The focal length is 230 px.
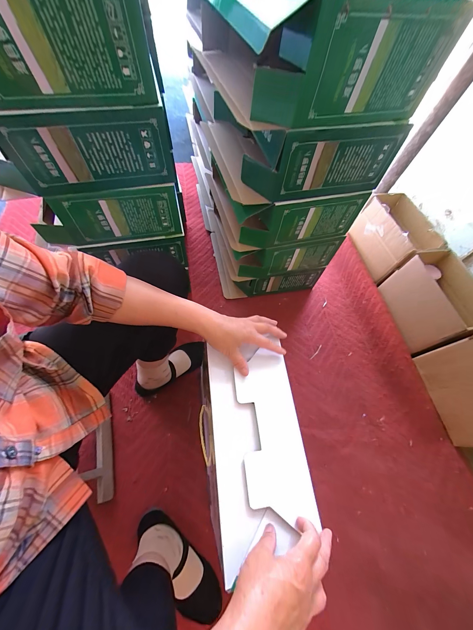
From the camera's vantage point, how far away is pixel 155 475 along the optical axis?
600mm

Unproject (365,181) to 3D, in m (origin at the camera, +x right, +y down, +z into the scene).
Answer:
(0.300, -0.311, 0.539)

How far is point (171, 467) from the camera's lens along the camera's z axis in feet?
2.005

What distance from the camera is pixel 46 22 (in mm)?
290

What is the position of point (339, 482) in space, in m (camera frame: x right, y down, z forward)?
(0.281, 0.461, 0.634)

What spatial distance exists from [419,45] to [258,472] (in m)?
0.698

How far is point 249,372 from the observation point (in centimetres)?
40.5

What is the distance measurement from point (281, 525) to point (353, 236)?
3.232 feet

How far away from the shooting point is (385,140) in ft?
1.533

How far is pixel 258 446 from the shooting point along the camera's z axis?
0.360m

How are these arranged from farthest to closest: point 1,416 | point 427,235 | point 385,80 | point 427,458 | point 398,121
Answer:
point 427,235 → point 427,458 → point 398,121 → point 385,80 → point 1,416

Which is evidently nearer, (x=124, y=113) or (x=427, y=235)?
(x=124, y=113)

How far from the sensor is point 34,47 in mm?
304

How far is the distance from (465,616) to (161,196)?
3.777 feet

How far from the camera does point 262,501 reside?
0.327 m

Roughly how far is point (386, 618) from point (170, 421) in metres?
0.669

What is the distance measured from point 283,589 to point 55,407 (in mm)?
357

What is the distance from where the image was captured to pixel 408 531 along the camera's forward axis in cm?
58.4

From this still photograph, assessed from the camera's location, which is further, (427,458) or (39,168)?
(427,458)

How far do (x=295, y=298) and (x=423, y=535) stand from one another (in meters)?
0.736

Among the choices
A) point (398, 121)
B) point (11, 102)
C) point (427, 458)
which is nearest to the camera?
point (11, 102)

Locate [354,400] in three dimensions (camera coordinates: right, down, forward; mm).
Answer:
(382, 279, 751)

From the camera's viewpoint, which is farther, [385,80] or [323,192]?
[323,192]
